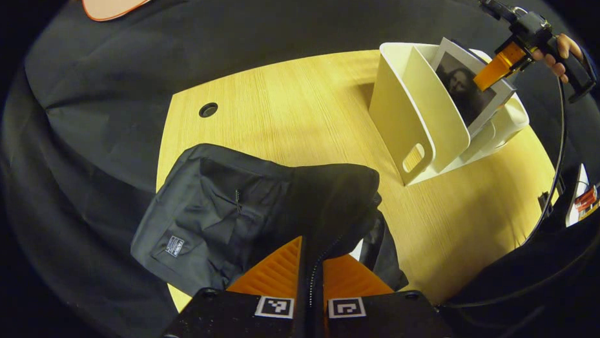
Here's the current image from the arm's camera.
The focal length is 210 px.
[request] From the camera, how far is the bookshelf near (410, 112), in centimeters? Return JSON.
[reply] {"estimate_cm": 27.0}
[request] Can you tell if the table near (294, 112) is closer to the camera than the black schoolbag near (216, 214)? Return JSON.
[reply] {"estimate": false}
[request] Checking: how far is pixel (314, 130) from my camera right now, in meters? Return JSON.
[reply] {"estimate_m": 0.444}
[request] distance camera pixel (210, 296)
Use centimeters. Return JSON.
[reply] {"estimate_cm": 6.6}
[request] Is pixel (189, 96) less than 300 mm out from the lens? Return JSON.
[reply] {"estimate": false}
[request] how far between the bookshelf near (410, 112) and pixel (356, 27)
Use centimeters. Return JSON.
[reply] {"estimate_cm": 39.0}
